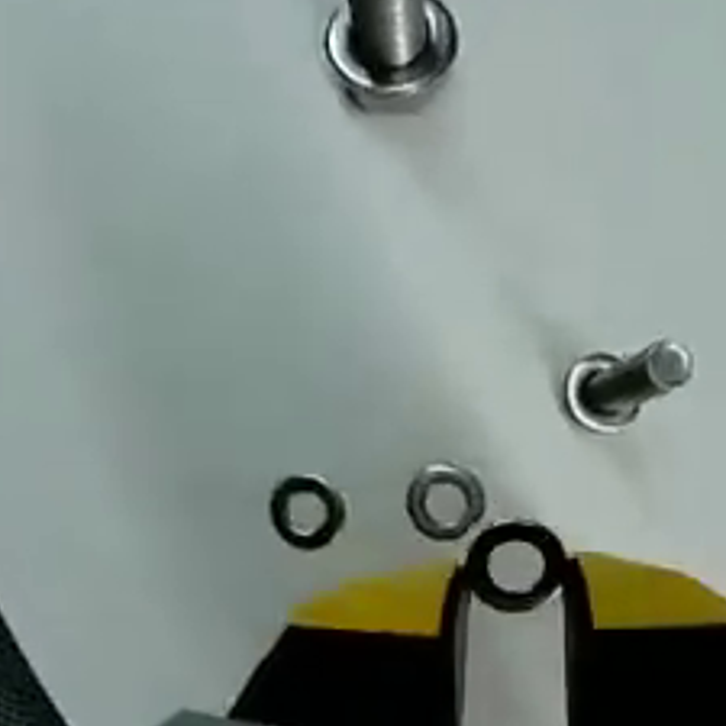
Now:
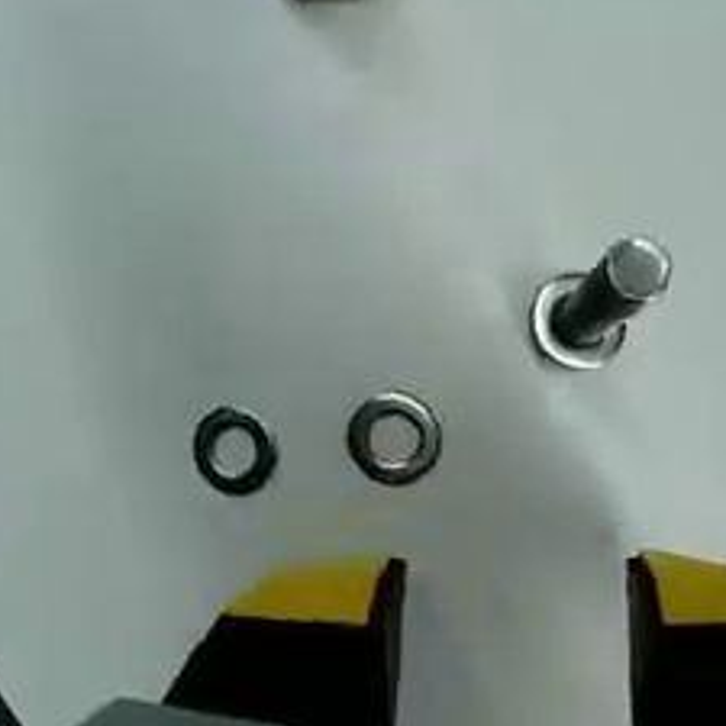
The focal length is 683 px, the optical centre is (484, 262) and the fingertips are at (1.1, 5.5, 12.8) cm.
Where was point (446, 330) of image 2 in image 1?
[491, 405]
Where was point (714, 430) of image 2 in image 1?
[723, 486]
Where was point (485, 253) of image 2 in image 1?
[526, 337]
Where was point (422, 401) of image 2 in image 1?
[470, 471]
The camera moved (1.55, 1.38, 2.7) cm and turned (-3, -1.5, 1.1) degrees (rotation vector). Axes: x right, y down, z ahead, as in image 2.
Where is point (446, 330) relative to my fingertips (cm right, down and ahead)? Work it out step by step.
In image 1: (491, 405)
Lens distortion: small
With the camera's turn undone = (491, 405) rotated by (3, 1.5, -1.1) degrees = (511, 368)
Parallax in x = 511 - 446 = 65 px
Pixels from centre = 511 - 484 = 27 px
Depth = (focal length * move right - pixels from centre * move ahead) / parallax = (683 * 1.55 - 27 * 2.7) / 65 = (1058.65 - 72.9) / 65 = 985.75 / 65 = 15.2 cm
Right of the camera = (x - centre x) * depth / focal length = (446 - 484) * 15.2 / 683 = -0.8 cm
Down from the camera = (y - centre y) * depth / focal length = (330 - 262) * 15.2 / 683 = 1.5 cm
From the fingertips = (right, down, depth) - fingertips = (-0.8, 1.5, 15.2) - (1.1, 5.5, 12.8) = (-1.9, -4.0, 2.4) cm
Between the fingers? no
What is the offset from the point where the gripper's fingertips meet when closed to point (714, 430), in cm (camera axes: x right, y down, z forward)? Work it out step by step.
In image 1: (723, 486)
Lens distortion: too large to triangulate
Estimated depth ≈ 14.3 cm
Right of the camera ≈ 5.1 cm
Down from the camera ≈ 3.7 cm
From the fingertips = (right, down, depth) - fingertips = (5.1, 3.7, 14.3) - (1.1, 5.5, 12.8) = (4.0, -1.8, 1.5) cm
Between the fingers? no
